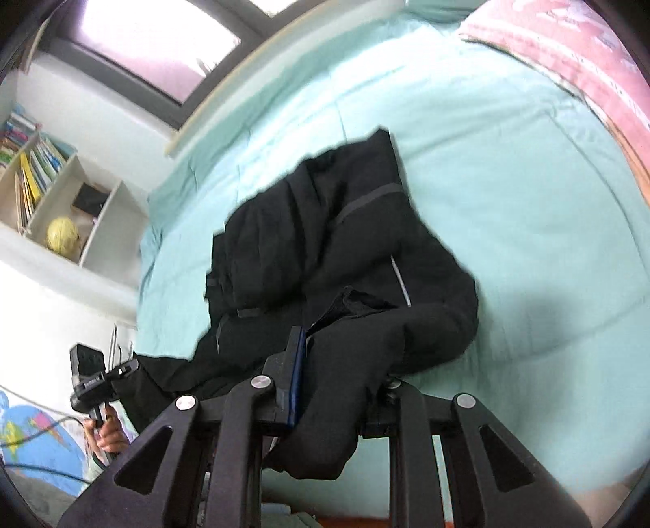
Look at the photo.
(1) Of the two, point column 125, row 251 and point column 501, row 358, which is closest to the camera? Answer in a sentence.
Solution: Of point column 125, row 251 and point column 501, row 358, the shallower in depth is point column 501, row 358.
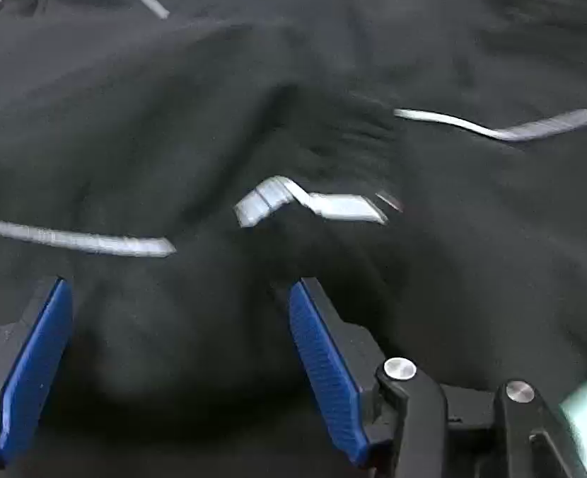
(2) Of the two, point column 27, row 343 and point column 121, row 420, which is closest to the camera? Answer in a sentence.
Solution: Of point column 27, row 343 and point column 121, row 420, the shallower in depth is point column 27, row 343.
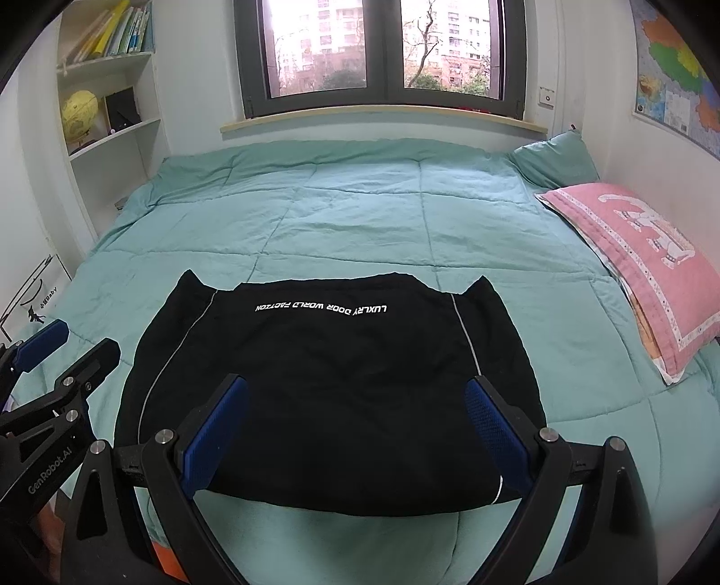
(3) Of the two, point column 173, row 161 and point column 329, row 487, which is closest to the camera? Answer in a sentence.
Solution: Of point column 173, row 161 and point column 329, row 487, the shallower in depth is point column 329, row 487.
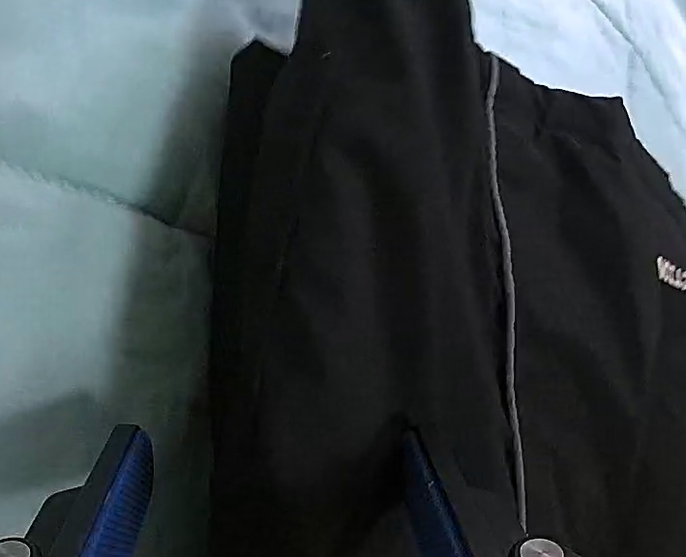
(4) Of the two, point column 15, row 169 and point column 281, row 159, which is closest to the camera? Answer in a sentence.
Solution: Of point column 15, row 169 and point column 281, row 159, the shallower in depth is point column 15, row 169.
